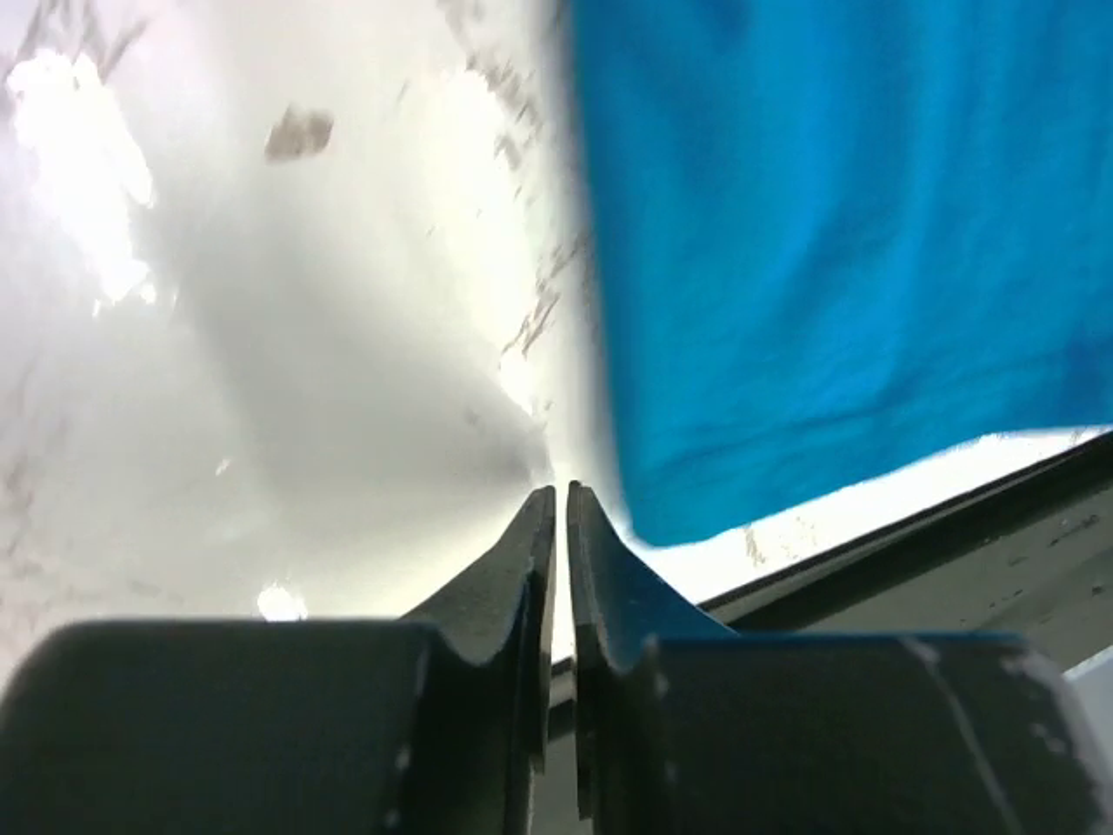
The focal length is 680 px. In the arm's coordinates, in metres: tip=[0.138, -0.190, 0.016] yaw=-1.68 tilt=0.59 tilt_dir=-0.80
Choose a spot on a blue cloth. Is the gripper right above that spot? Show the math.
Blue cloth: at (853, 195)
Spot straight below the gripper: (541, 484)
Error right in the picture ~ 0.074 m
Error up in the picture ~ 0.061 m
Picture right, in the arm's axes = (cos(yaw), sin(yaw)) = (cos(-1.68), sin(-1.68)) = (-0.109, -0.994)
Picture up, in the arm's axes = (-sin(yaw), cos(yaw)) = (0.994, -0.109)
Move = error right * picture right + error up * picture up = 0.074 * (-0.109, -0.994) + 0.061 * (0.994, -0.109) = (0.053, -0.080) m
Target = tip + move = (0.138, -0.190) + (0.053, -0.080) = (0.191, -0.270) m
Distance to move = sqrt(0.053**2 + (-0.080)**2) = 0.096 m
Lined up (within 0.02 m)? 0.096 >= 0.02, so no
